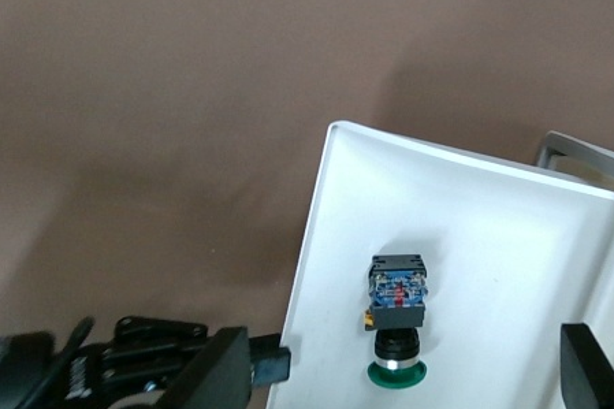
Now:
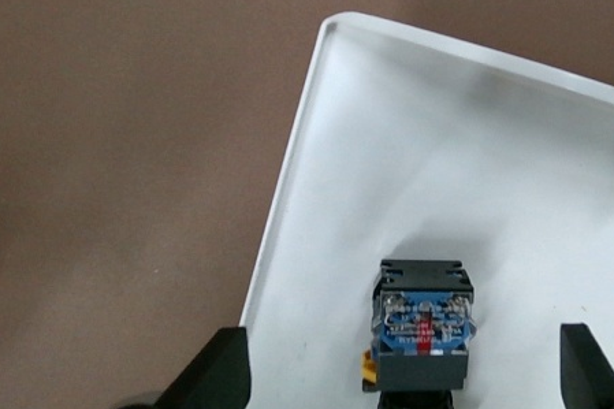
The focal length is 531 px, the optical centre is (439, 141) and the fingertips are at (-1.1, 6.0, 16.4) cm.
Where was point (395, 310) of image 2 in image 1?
[381, 282]
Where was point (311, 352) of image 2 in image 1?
[332, 315]
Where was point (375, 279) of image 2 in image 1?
[369, 267]
